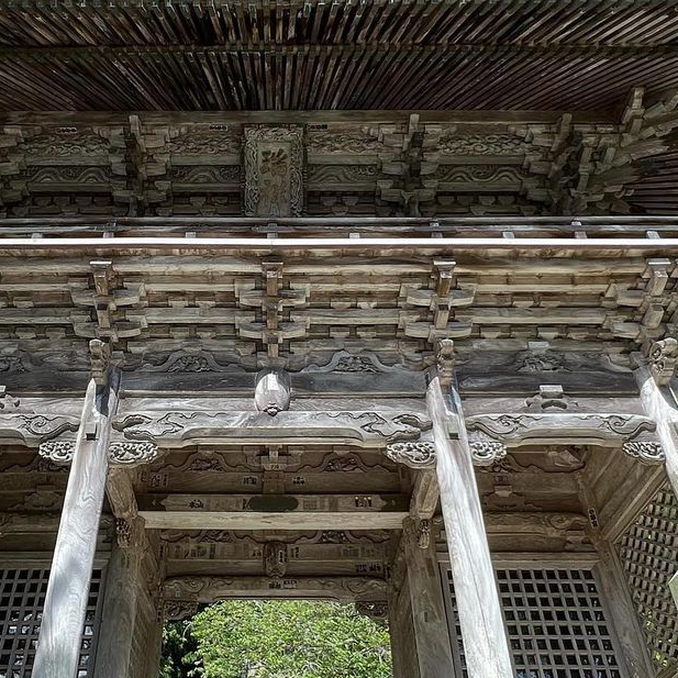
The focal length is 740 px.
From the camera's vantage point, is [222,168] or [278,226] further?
[222,168]

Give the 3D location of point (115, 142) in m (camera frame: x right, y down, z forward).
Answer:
(-2.63, -2.31, 8.42)

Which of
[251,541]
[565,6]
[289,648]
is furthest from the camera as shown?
[289,648]

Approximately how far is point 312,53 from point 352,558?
6.84 m

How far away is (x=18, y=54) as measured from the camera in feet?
23.4

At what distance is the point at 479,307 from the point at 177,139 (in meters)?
4.08

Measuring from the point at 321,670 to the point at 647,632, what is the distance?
13692 millimetres

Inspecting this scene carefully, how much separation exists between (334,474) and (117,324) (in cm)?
407

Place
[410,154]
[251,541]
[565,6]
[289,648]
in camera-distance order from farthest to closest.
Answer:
[289,648], [251,541], [410,154], [565,6]

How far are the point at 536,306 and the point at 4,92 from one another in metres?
6.16

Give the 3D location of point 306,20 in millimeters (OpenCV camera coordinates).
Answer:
(-333, -3157, 7169)

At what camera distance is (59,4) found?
661 cm

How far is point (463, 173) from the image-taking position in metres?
9.17

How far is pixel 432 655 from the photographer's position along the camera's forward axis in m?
8.73

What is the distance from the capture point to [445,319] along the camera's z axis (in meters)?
7.37

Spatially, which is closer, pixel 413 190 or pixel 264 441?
pixel 264 441

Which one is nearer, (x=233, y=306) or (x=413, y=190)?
(x=233, y=306)

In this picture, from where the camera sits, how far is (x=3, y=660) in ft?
28.2

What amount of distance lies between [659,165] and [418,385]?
14.6 ft

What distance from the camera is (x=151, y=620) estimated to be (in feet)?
32.5

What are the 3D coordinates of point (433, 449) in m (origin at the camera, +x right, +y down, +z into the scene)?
(0.87, 1.04, 7.13)

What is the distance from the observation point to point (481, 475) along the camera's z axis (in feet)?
32.3

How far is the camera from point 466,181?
918 centimetres
